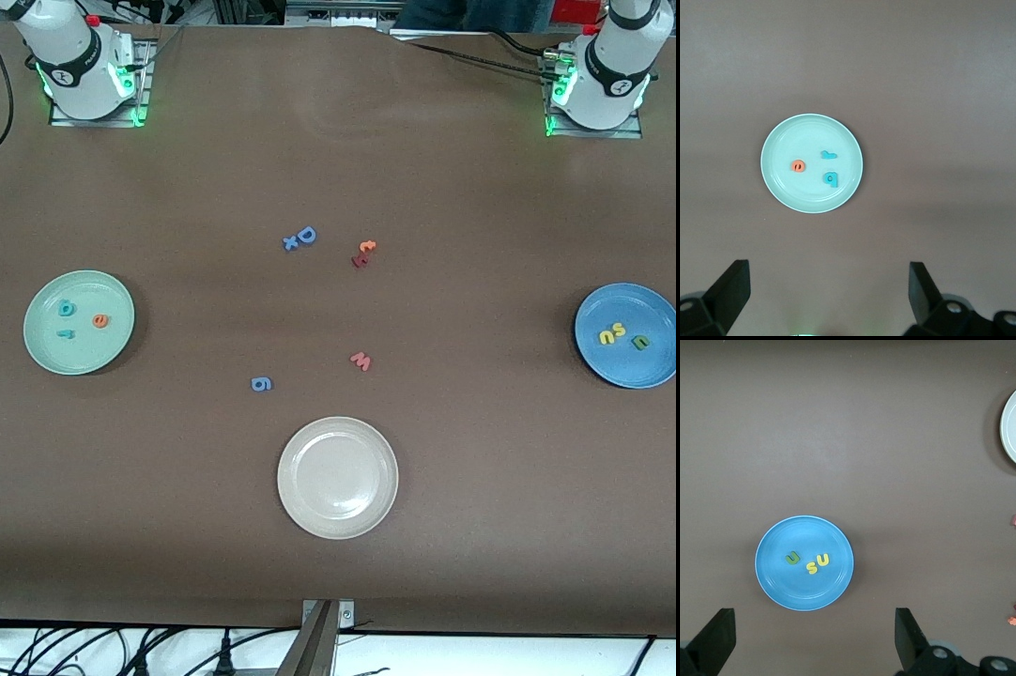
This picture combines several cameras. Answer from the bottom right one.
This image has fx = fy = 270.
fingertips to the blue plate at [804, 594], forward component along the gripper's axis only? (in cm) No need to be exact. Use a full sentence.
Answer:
Ignoring sideways offset, the blue plate at [804, 594] is ahead of the fingertips along the gripper's pointing direction by 40 cm.
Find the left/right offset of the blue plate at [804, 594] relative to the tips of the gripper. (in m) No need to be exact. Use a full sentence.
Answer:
The lateral move that lines the hand up with the blue plate at [804, 594] is 0.05 m left.
